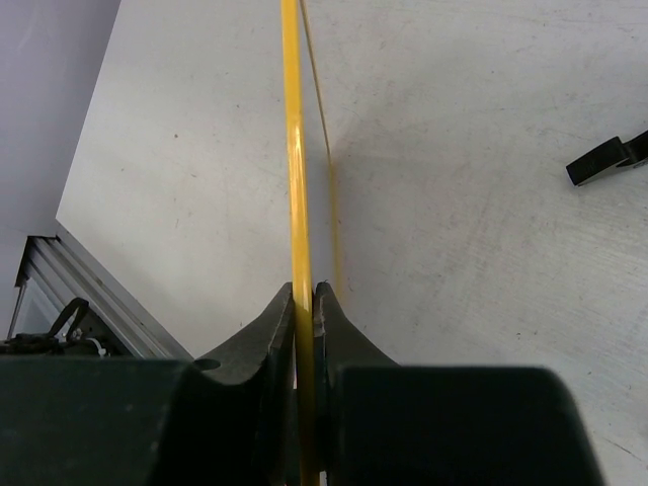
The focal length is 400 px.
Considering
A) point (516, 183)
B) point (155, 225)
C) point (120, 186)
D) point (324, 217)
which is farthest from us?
point (120, 186)

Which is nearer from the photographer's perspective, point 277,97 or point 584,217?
point 584,217

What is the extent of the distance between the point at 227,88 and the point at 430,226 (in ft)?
0.933

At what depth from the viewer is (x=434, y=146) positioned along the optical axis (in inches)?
11.67

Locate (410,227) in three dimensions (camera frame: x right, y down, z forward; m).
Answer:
(0.065, -0.016, 0.301)

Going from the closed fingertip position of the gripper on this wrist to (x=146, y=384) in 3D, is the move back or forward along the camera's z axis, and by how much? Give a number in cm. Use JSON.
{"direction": "back", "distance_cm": 11.5}

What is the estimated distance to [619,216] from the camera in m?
0.229

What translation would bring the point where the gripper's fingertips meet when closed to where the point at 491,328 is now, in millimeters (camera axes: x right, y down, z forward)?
(117, 36, 113)

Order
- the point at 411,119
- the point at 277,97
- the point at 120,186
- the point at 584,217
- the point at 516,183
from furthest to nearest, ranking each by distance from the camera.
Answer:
the point at 120,186
the point at 277,97
the point at 411,119
the point at 516,183
the point at 584,217

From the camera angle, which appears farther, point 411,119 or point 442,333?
point 411,119

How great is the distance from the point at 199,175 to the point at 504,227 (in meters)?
0.327

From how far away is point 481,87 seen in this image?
0.281 m

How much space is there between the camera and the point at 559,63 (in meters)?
0.254

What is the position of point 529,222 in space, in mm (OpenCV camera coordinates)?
(133, -17, 256)

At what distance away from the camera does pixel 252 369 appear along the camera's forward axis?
74 millimetres

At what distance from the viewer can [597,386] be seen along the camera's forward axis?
8.92 inches

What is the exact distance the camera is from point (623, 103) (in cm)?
23.3

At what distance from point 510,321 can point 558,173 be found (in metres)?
0.099

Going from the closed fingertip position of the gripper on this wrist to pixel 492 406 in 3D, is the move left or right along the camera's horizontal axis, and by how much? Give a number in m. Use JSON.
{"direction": "right", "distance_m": 0.020}

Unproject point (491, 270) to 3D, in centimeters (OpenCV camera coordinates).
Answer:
(11.2, 1.5, 26.6)

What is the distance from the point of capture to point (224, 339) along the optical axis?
401 mm

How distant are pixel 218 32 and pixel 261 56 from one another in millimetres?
88

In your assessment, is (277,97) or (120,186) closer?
(277,97)

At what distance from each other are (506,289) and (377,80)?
0.645 ft

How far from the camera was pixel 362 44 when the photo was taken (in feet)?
1.119

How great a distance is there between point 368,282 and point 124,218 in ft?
1.242

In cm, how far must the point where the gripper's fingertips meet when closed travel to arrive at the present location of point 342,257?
18.4
